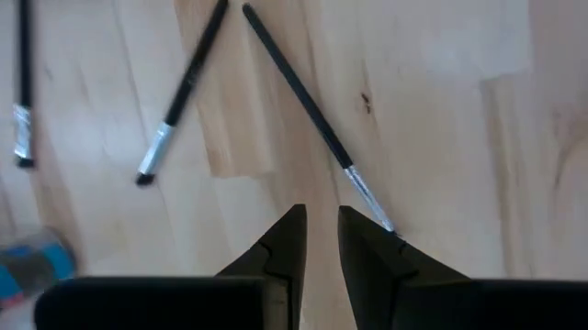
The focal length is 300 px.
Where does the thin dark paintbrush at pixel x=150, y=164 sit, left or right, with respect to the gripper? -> left
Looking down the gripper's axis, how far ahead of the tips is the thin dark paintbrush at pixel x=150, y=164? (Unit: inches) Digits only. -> 3.6
